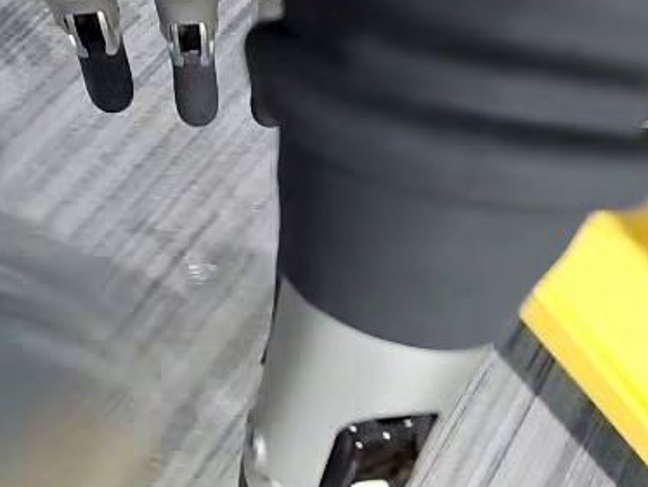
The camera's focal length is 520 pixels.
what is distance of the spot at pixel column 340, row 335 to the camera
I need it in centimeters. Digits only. 9.0
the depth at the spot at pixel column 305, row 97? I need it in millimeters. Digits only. 64
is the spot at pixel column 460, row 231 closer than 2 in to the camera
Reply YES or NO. NO
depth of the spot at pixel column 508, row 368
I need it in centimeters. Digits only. 66.0
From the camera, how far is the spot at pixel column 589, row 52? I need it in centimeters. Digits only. 5.6
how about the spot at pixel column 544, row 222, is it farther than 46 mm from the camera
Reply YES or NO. YES
